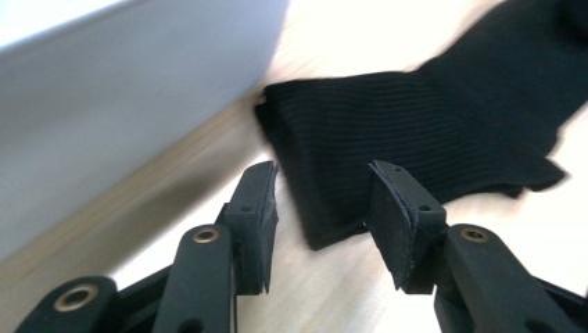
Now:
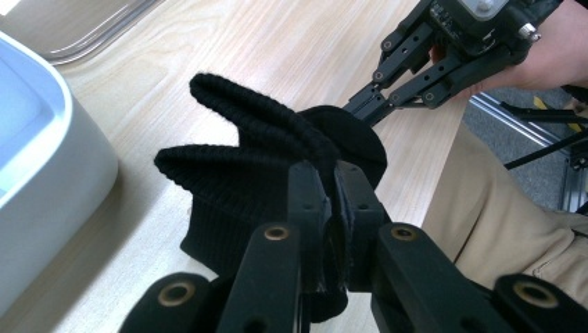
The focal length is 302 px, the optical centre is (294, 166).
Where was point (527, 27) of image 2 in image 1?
out of view
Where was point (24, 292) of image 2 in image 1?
[130, 174]
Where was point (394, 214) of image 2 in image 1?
[586, 221]
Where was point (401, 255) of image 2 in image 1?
on the gripper
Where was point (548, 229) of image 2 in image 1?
out of view
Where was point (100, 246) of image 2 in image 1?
[229, 148]
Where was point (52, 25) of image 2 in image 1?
out of view
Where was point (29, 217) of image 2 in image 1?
[219, 26]
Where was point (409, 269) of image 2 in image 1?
on the gripper
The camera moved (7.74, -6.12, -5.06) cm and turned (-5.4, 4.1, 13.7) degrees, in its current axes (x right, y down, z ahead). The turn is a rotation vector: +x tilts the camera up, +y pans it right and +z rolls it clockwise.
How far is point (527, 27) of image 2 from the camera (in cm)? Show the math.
Match in image 1: out of view, so can't triangulate
Depth by eye ≈ 15.9 cm
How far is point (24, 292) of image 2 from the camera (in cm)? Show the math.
Match in image 1: (130, 174)
Lens distortion: small
Without the rotation = (130, 174) rotated by (5.4, -4.1, -13.7) degrees = (105, 188)
Disparity in y = 188 − 292 = -104 px
Pixels from centre = 188 − 166 = 22 px
Depth = (focal length × move down − pixels from centre × move ahead) / disparity = (302 × (-6.12) − 22 × (-5.06)) / (-104) = (-1848.24 − (-111.32)) / (-104) = -1736.92 / (-104) = 16.7 cm
